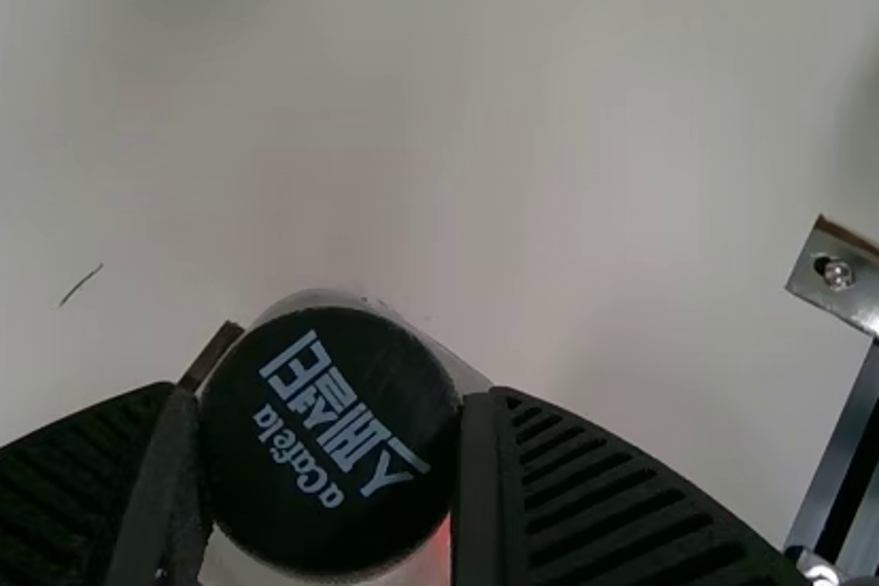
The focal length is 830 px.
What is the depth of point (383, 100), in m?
0.35
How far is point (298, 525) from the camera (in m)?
0.12
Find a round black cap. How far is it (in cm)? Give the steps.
Pixel: (330, 412)
Opposite edges: (330, 308), (330, 576)
Apparent size = 576 - 308 = 268 px
Actual size ≈ 3.9 cm
Distance from the camera = focal length * actual size / apparent size = 830 * 3.9 / 268 = 12.1 cm
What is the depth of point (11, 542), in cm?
9.0
